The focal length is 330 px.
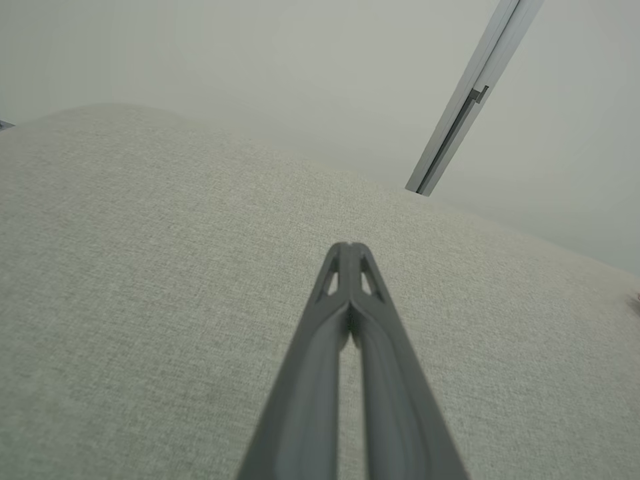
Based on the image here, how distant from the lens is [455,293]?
282mm

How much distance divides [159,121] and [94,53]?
485 mm

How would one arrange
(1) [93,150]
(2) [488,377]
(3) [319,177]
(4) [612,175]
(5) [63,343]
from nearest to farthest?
(5) [63,343]
(2) [488,377]
(1) [93,150]
(3) [319,177]
(4) [612,175]

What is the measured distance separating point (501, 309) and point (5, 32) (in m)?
1.096

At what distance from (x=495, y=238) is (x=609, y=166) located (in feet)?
1.640

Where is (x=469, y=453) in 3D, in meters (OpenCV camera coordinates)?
(0.087, 0.124, 0.185)

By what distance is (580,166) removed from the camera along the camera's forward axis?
65.6cm

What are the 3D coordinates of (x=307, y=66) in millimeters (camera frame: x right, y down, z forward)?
(-23, -347, 650)

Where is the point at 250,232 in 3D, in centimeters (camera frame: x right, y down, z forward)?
(-5.5, -0.7, 27.6)

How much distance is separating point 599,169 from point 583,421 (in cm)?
67.6

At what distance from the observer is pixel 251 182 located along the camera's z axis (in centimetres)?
34.3

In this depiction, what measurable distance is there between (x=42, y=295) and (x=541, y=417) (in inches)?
12.48

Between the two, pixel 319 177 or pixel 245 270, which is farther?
pixel 319 177

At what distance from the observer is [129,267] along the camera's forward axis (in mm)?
222

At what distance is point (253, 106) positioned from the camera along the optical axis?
0.722m

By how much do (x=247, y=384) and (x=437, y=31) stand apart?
0.652m

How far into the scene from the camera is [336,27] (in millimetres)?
600

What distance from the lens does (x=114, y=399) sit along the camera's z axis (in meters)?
0.165

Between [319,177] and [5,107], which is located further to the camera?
[5,107]

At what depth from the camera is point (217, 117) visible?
0.750m

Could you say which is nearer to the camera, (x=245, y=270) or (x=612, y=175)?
(x=245, y=270)

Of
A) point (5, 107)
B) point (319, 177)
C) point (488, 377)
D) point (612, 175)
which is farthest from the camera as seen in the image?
point (5, 107)

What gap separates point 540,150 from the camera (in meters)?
0.655
